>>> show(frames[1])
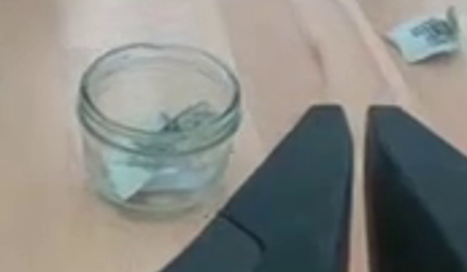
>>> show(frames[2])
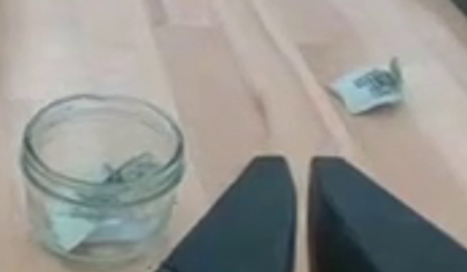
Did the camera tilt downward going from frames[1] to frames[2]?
No
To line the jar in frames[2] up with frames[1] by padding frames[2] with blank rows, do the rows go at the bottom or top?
Bottom
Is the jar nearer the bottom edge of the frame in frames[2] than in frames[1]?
Yes
